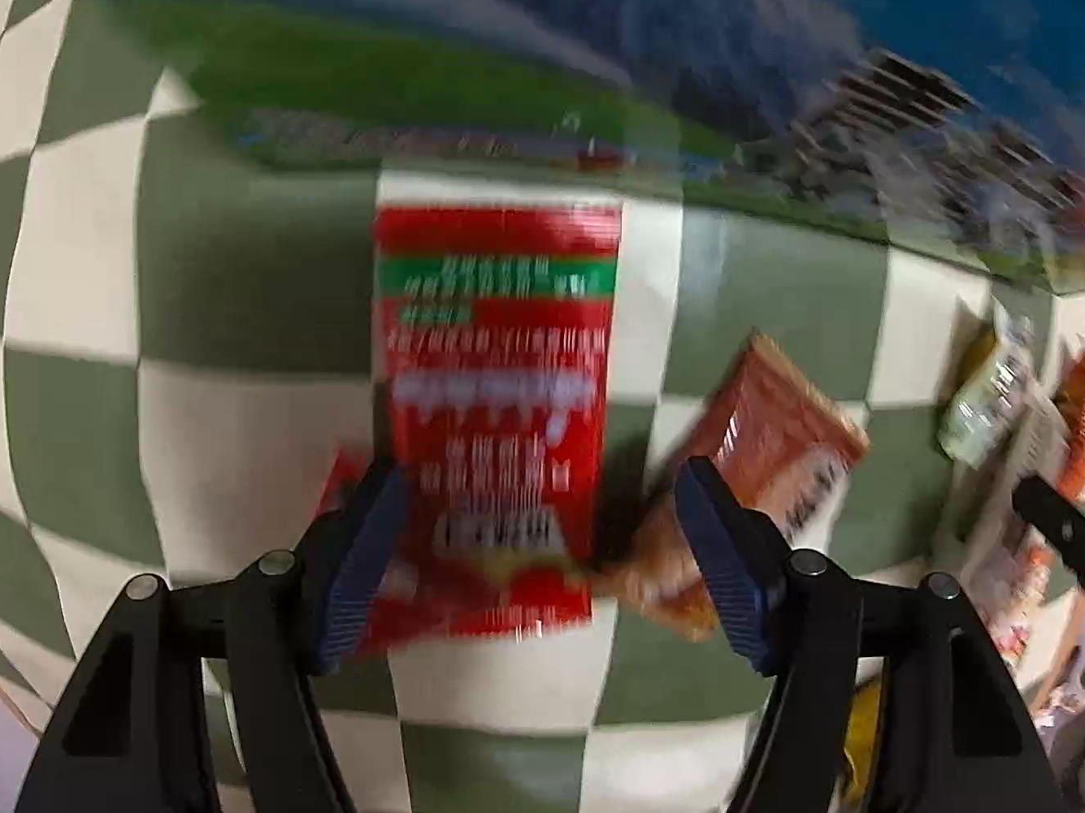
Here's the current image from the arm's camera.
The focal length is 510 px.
Working left-to-right across the frame, which of the orange-brown packet at [780, 455] and the red snack packet at [496, 414] gets handled last, the red snack packet at [496, 414] or the orange-brown packet at [780, 455]?
the orange-brown packet
Suppose the planner mirrors the frame horizontally. Which side, left or right, holds the orange-brown packet at [780, 455]?
left
